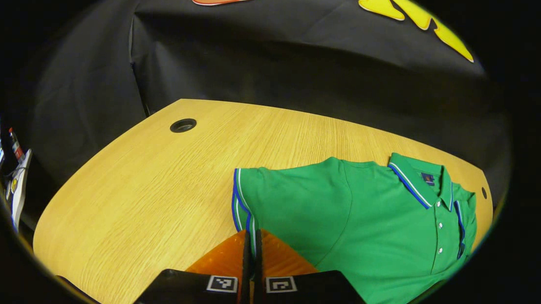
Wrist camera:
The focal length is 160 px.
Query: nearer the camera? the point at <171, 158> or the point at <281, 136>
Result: the point at <171, 158>
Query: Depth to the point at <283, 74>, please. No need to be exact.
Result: 31 cm
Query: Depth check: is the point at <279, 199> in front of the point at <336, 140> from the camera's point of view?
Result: yes
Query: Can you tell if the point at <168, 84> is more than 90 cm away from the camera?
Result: no
